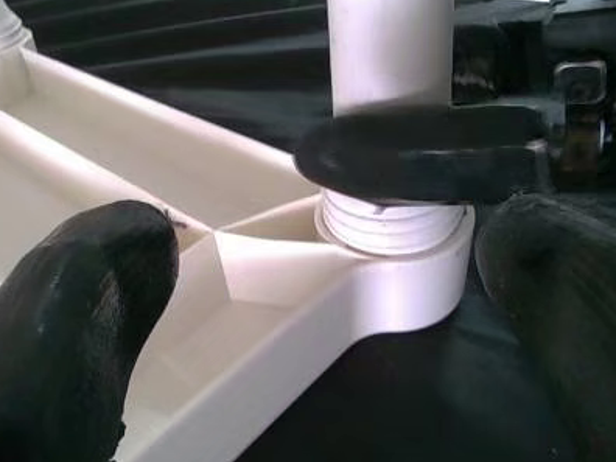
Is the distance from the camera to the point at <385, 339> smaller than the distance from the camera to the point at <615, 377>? No
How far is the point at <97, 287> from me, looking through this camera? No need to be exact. I'd estimate 0.07m.
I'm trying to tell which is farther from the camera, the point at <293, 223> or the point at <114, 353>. Probably the point at <293, 223>.
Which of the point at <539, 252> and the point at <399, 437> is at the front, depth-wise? Going with the point at <539, 252>.
